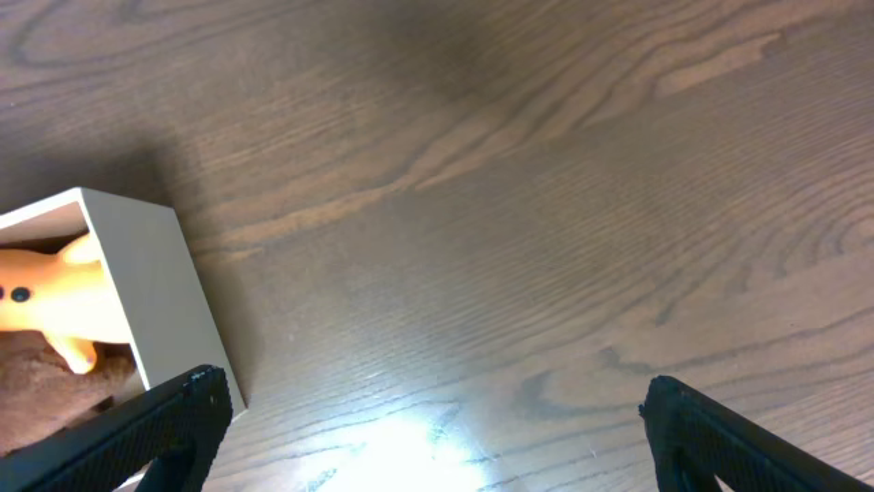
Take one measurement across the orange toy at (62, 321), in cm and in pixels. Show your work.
Actual size ~ 8.2 cm
Endpoints: (50, 255), (72, 369)
Size in pixels = sqrt((72 - 50)**2 + (369 - 255)**2) = 116 px
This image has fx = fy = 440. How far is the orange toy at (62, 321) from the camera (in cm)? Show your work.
Depth = focal length * actual size / size in pixels = 440 * 8.2 / 116 = 31.1 cm
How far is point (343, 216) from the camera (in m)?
0.38
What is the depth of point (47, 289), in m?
0.30
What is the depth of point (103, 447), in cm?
6.5
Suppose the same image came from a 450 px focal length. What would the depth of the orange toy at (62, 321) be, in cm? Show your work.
Depth = focal length * actual size / size in pixels = 450 * 8.2 / 116 = 31.8 cm
